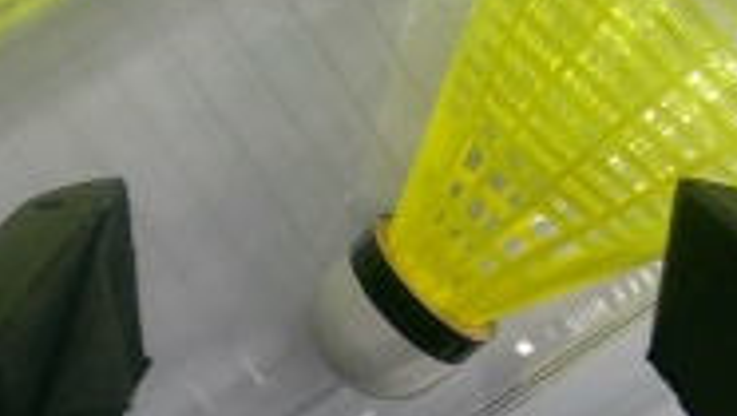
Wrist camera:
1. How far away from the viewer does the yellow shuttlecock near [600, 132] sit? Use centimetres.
12.2 centimeters.
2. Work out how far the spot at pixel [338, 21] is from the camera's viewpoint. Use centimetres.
15.1 centimeters.
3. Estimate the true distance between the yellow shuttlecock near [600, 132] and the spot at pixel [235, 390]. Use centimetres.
8.1 centimeters.
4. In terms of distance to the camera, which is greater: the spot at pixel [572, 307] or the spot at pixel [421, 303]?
The spot at pixel [572, 307].
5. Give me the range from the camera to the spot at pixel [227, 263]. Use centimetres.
15.5 centimeters.
